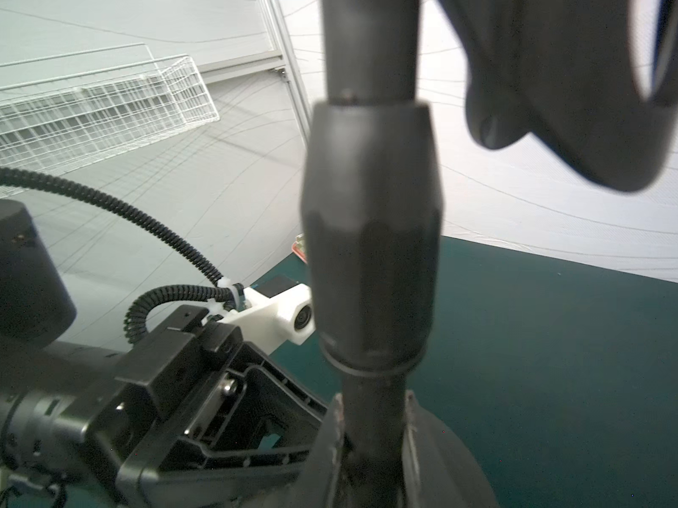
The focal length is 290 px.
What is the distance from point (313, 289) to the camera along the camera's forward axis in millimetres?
57

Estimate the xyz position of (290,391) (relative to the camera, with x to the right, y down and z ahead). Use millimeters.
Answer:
(-25, 68, 155)

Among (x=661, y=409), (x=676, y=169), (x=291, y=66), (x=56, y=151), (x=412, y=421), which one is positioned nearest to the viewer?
(x=412, y=421)

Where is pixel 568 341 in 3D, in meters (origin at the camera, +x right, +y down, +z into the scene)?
(0.306, 0.109, 0.353)

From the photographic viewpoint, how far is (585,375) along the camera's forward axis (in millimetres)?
316

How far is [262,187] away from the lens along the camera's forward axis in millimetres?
710

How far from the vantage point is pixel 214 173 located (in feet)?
2.086

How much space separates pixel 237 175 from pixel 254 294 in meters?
0.514

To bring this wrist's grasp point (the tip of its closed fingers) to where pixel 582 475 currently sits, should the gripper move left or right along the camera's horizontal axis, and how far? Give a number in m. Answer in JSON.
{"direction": "right", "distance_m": 0.221}

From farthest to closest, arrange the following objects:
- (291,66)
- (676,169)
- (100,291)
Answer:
(291,66) → (100,291) → (676,169)

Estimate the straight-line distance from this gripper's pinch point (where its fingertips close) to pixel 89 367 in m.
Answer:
0.143

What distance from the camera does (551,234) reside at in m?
0.465

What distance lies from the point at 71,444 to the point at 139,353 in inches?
1.42

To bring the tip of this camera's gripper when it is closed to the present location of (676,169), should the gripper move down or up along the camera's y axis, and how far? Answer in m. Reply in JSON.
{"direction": "up", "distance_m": 0.149}

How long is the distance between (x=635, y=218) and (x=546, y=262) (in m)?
0.133

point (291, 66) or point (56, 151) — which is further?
point (291, 66)

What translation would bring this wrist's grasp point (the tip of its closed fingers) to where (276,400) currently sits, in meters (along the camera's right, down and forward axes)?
(-0.043, 0.024, 0.063)

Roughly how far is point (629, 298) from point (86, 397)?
1.886 ft

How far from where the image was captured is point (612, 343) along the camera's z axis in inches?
13.11

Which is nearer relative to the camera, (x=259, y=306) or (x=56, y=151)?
(x=259, y=306)

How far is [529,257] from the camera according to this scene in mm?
492

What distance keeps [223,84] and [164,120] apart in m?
0.141

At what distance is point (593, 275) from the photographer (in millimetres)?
418

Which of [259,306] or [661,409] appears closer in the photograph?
[259,306]

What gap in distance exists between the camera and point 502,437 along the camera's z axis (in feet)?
0.976

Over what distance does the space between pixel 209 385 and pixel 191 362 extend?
14 mm

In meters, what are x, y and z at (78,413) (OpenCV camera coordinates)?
(-0.106, 0.061, 0.130)
